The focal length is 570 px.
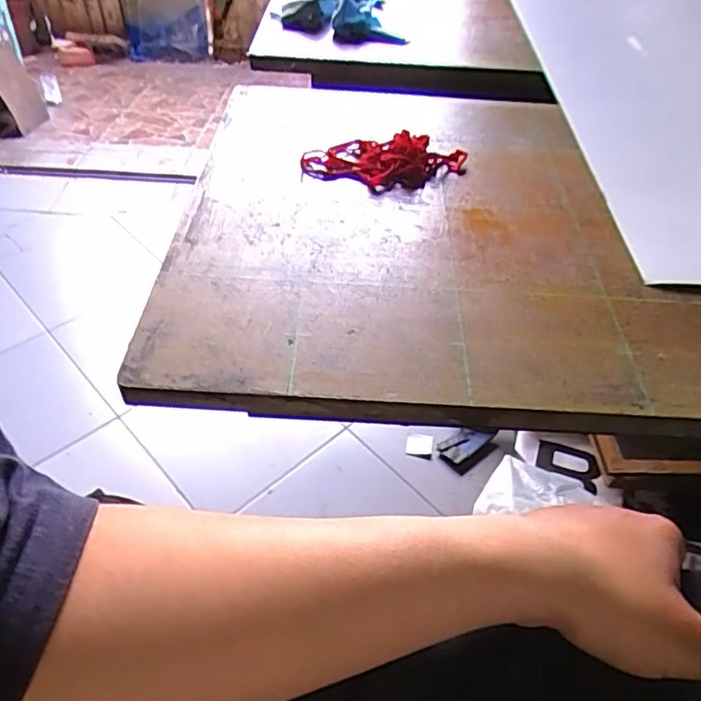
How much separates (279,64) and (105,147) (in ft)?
6.119

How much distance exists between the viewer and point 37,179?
2043mm

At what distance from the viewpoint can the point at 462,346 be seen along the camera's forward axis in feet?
1.127

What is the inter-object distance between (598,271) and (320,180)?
0.742 feet

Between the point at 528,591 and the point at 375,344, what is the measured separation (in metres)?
0.176

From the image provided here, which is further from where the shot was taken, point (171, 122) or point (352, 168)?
point (171, 122)

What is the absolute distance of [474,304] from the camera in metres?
0.371

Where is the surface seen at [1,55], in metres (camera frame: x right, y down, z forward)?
(-1.351, -1.142, 2.211)

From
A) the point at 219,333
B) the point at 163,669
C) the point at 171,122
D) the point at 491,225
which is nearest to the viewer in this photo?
the point at 163,669

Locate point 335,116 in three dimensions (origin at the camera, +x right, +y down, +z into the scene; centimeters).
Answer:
(-1.6, -24.8, 60.6)

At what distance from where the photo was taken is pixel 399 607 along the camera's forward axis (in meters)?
0.194

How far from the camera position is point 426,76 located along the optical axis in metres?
0.665

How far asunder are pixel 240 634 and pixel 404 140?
0.402 metres

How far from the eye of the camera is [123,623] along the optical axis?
0.577 feet

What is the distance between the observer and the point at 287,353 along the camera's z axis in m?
0.337

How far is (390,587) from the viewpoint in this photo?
195 mm

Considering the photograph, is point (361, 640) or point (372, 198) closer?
point (361, 640)

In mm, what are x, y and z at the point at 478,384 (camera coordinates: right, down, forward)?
(72, 19, 321)

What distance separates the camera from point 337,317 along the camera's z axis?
35.8 centimetres

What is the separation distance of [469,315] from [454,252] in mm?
63

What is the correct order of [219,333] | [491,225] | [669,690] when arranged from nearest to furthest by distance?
[669,690]
[219,333]
[491,225]

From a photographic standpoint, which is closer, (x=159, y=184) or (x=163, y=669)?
(x=163, y=669)

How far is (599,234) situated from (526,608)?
0.304 meters
